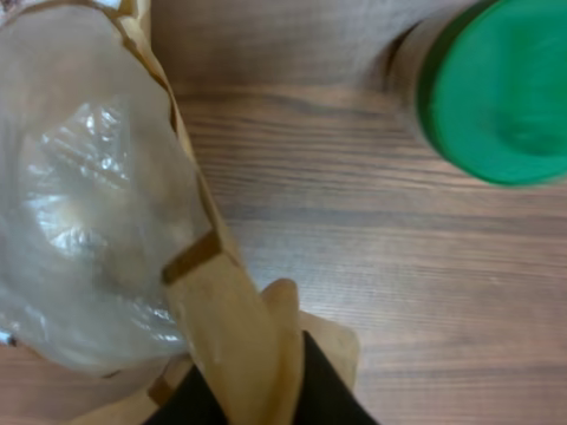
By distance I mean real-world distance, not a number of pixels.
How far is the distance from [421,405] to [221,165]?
23.7 centimetres

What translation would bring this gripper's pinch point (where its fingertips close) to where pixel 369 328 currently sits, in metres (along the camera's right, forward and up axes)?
(0.066, 0.181, -0.049)

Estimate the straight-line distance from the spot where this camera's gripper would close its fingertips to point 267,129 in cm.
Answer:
15.7

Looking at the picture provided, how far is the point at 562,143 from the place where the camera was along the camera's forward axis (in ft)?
0.46

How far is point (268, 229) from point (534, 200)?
161mm

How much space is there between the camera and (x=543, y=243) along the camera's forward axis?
24.4cm

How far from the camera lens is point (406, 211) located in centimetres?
24.2

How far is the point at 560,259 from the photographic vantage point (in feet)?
0.81

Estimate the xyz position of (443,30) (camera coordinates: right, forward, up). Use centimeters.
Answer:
(5.9, 14.5, 6.8)

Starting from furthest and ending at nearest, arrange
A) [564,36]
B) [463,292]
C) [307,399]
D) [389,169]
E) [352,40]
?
[463,292] → [389,169] → [352,40] → [564,36] → [307,399]

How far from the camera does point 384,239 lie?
9.83 inches

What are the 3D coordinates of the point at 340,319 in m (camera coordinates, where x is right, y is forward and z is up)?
(0.040, 0.274, -0.076)

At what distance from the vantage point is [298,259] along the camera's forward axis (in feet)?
0.85

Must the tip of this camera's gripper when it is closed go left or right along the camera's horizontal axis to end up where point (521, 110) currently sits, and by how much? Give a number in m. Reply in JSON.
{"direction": "right", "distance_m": 0.089}

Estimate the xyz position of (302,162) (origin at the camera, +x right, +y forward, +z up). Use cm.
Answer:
(1.1, 23.5, 3.0)

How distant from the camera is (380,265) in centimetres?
25.7

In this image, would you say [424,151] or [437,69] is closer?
[437,69]

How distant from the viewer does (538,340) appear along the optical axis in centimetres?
27.0

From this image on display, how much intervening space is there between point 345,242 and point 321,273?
0.03m

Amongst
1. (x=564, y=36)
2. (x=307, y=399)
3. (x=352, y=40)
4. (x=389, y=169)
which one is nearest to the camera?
(x=307, y=399)

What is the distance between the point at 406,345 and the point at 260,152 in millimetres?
173

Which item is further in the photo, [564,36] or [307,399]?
[564,36]

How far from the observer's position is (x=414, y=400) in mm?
297

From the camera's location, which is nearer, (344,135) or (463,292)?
(344,135)

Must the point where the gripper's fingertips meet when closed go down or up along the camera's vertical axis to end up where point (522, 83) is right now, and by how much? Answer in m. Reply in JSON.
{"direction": "up", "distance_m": 0.078}

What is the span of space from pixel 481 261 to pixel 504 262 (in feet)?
0.05

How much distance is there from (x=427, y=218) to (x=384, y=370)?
123 mm
